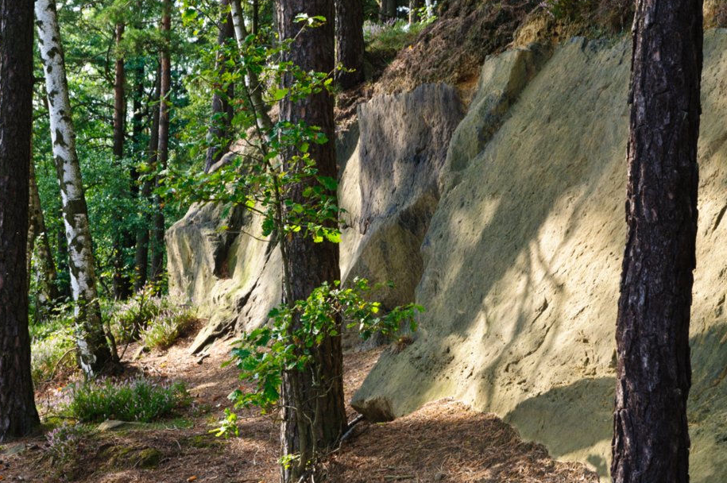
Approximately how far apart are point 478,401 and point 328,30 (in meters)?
3.35

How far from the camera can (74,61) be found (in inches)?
1010

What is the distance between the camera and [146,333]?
44.5ft

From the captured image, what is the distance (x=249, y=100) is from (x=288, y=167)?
654mm

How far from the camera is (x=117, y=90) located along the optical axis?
2276 centimetres

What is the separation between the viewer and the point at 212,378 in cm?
1050

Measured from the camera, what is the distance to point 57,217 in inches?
894

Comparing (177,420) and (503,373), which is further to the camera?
(177,420)

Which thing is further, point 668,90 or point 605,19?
point 605,19

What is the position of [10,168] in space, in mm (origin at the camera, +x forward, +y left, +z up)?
(8183, 3903, 811)

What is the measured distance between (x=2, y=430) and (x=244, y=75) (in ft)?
17.3

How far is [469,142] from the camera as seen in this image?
314 inches

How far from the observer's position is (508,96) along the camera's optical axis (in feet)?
25.6

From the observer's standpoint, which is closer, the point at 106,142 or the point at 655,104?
the point at 655,104

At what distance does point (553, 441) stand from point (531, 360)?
0.82 metres

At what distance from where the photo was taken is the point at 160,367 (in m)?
11.8

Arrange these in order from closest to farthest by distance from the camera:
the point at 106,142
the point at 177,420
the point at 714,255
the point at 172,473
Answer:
the point at 714,255 → the point at 172,473 → the point at 177,420 → the point at 106,142

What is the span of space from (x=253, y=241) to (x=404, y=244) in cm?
553

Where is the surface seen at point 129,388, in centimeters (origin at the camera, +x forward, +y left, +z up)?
(858, 273, -172)

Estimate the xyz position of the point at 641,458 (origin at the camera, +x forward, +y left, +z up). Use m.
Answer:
(3.12, -1.17, -0.92)

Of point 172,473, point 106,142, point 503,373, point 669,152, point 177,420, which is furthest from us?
point 106,142

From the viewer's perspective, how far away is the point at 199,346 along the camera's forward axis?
12.5 meters

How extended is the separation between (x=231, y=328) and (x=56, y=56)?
4.95 m
